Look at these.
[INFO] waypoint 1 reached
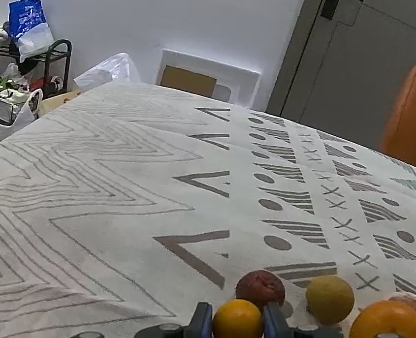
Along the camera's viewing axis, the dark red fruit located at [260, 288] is seventeen centimetres out.
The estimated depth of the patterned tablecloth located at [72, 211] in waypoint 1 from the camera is twenty-one centimetres.
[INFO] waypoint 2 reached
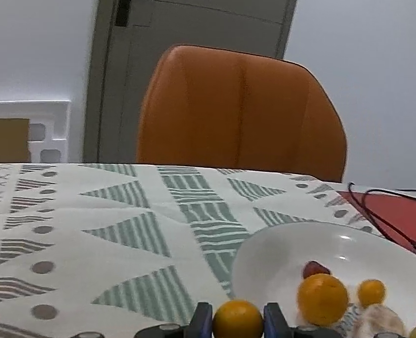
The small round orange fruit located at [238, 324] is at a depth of thirteen centimetres.
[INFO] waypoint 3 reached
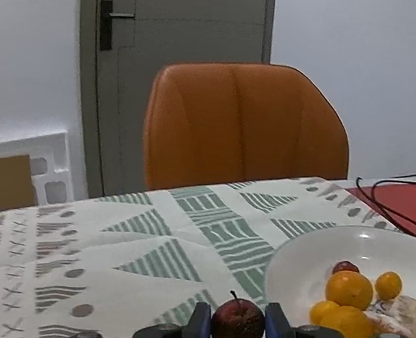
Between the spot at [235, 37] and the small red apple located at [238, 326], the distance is one hundred sixty-nine centimetres.
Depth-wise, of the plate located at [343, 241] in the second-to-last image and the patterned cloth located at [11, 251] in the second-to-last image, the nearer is the patterned cloth.
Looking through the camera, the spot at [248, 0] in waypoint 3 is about one hundred sixty-two centimetres away.
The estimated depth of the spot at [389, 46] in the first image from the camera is one hundred forty-six centimetres.
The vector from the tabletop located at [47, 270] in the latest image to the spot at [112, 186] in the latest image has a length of one hundred forty-three centimetres.
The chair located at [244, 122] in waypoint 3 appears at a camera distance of eighty centimetres.
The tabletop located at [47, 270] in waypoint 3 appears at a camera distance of thirty-one centimetres.
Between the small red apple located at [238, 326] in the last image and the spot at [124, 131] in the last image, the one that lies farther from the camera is the spot at [124, 131] in the last image.
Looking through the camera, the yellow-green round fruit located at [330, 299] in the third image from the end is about eighteen centimetres away.
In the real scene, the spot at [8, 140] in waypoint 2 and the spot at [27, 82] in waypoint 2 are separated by twenty-seven centimetres, point to point.
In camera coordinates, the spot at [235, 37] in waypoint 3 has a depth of one hundred sixty-seven centimetres.
